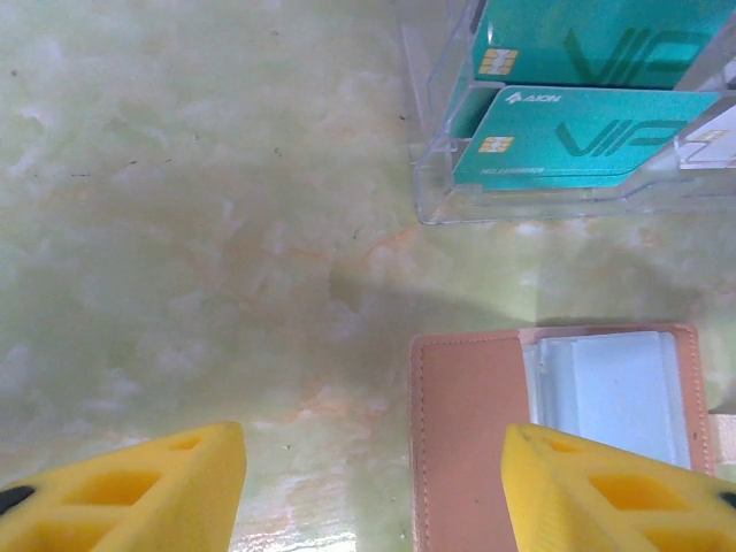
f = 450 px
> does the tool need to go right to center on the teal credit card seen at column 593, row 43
Yes
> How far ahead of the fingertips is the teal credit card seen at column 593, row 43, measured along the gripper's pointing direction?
9.2 centimetres
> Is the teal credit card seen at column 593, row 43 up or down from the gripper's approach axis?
Up
